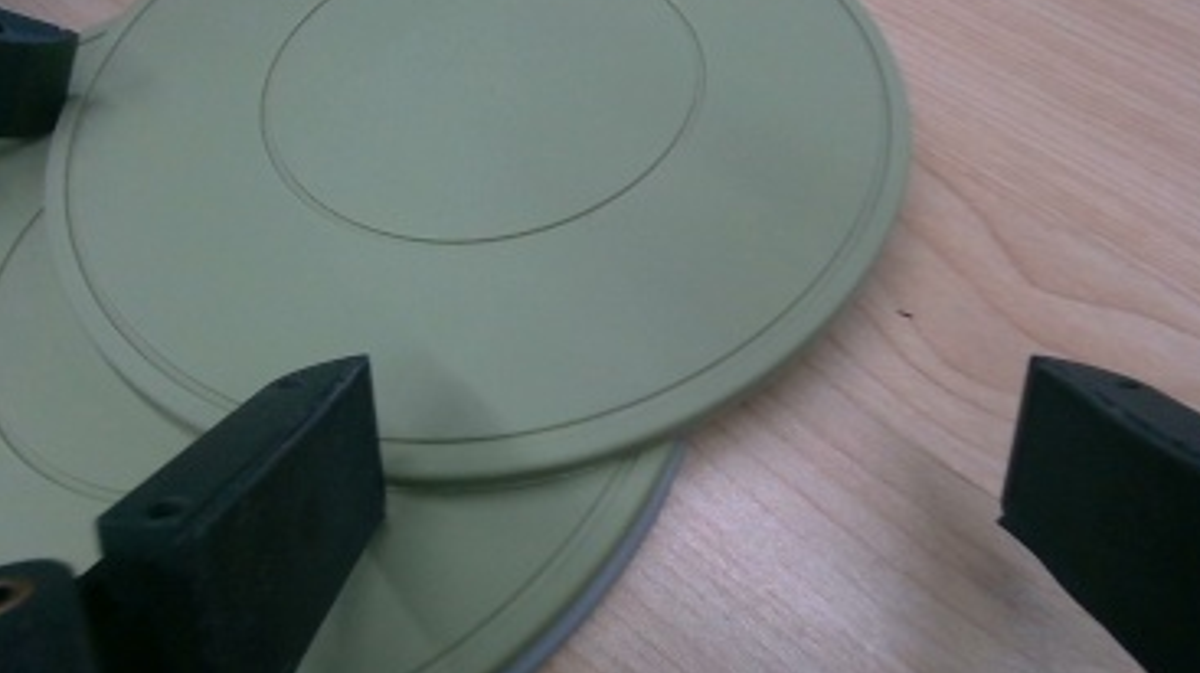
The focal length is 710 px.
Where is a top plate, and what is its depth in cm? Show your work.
Pixel: (514, 168)
Endpoints: (53, 215), (891, 215)
Size in the image = 891 - 53 = 838 px
Physical size ≈ 14.4 cm
Depth = focal length · physical size / size in the image = 710 · 14.4 / 838 = 12.2 cm
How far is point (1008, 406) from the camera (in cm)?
11.8
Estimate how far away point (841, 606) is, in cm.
10.4
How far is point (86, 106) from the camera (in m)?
0.135
